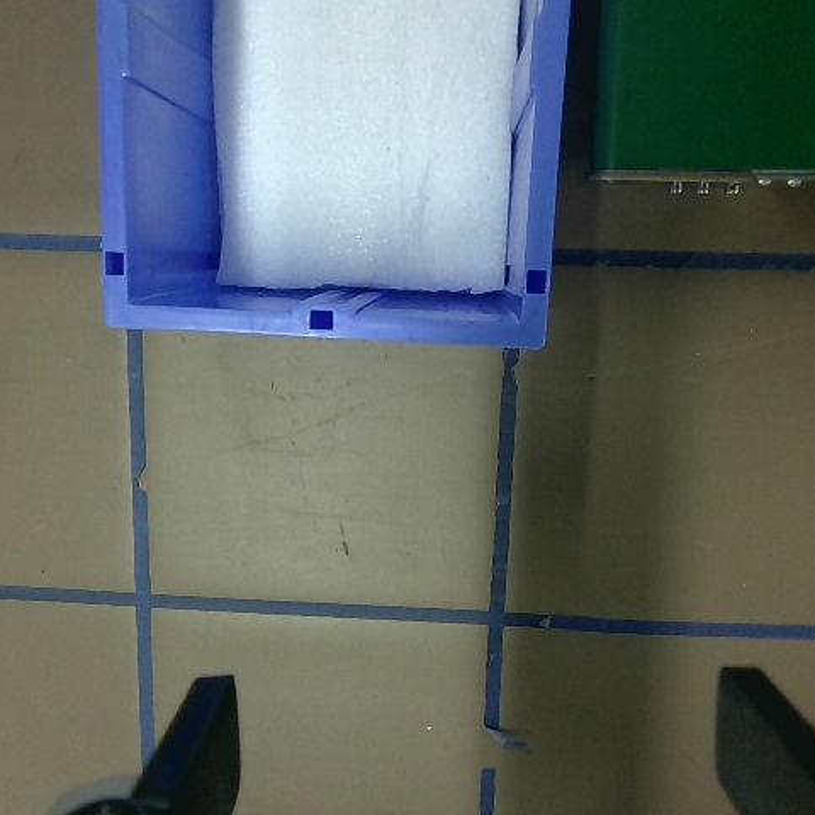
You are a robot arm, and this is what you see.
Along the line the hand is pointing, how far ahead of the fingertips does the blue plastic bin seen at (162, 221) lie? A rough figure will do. ~24 cm
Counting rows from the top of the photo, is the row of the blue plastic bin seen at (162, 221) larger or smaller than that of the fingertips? smaller
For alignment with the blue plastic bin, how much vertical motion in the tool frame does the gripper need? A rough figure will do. 12 cm up
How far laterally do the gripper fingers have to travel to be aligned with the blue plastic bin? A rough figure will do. 14 cm left
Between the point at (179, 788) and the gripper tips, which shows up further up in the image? the gripper tips
